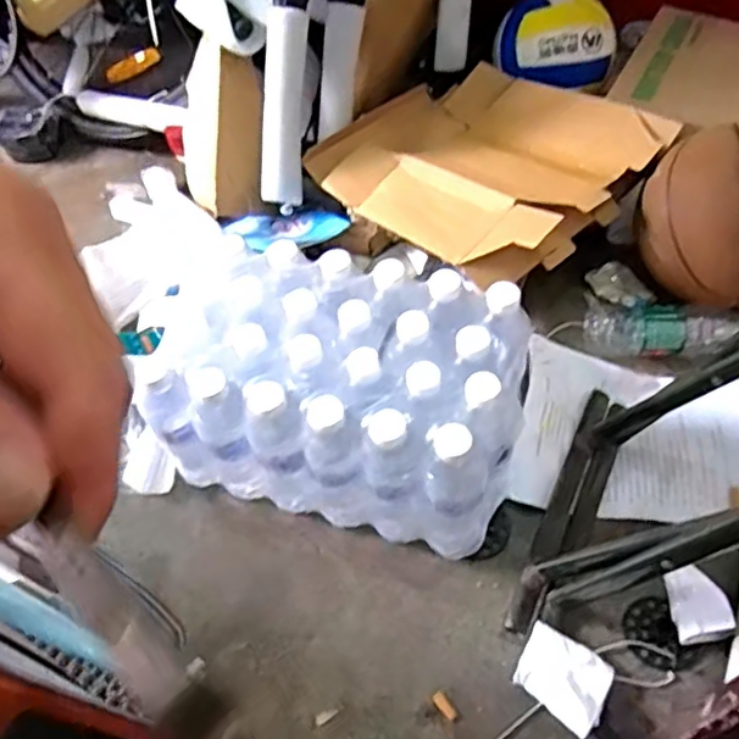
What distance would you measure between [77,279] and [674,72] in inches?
46.10

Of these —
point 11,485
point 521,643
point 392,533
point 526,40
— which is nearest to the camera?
point 11,485

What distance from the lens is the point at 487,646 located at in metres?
0.75

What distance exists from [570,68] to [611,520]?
0.73m

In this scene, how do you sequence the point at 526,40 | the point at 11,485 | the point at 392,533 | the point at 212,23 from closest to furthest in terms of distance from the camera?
the point at 11,485 → the point at 392,533 → the point at 212,23 → the point at 526,40

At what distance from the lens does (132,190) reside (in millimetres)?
1208

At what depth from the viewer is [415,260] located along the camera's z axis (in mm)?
1088

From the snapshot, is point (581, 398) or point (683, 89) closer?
point (581, 398)

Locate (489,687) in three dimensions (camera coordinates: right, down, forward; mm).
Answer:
(120, 318, 725)

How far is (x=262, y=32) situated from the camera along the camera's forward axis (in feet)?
3.29

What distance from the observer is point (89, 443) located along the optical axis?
0.545 ft

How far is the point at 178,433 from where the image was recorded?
0.77 meters

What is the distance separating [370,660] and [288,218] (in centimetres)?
63.6

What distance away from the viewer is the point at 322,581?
0.81 metres

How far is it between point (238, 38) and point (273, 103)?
0.11 metres

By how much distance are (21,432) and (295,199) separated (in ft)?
3.03

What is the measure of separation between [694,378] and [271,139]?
645mm

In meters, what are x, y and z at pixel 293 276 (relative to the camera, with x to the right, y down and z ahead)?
(-0.084, -0.103, 0.800)

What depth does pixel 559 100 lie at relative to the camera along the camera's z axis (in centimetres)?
107.1

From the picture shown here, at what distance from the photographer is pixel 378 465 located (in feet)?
2.25

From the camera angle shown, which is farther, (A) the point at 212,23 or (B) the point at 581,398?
(A) the point at 212,23

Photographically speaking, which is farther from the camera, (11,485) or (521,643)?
(521,643)

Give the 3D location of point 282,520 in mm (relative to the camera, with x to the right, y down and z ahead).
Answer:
(-102, 177, 850)
